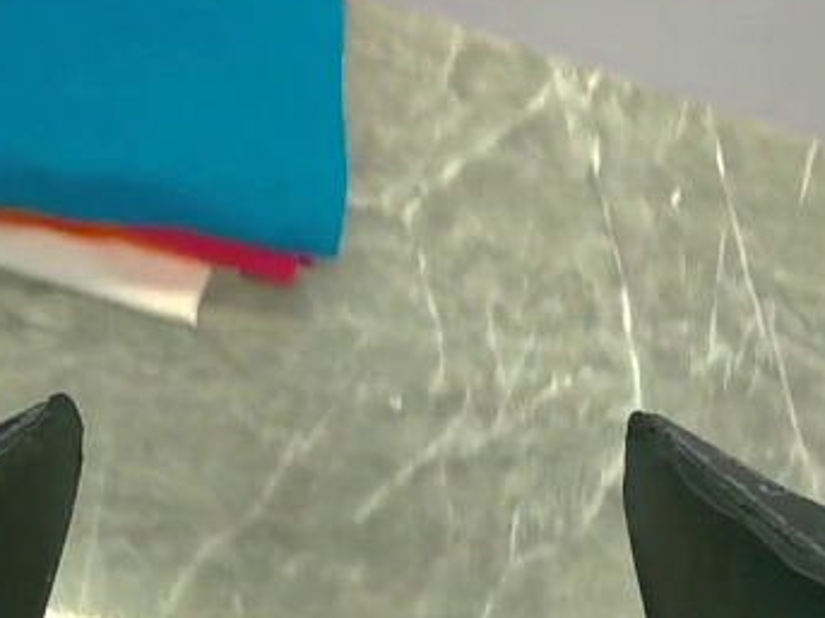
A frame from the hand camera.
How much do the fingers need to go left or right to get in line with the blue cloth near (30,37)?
Roughly 6.2 in to the left for the blue cloth.
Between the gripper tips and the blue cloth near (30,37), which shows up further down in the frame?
The gripper tips are further down in the frame.
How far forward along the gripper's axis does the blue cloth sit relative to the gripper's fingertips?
11.0 in in the pointing direction.
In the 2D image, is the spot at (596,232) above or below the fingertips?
In the 2D image, the spot at (596,232) is above the fingertips.
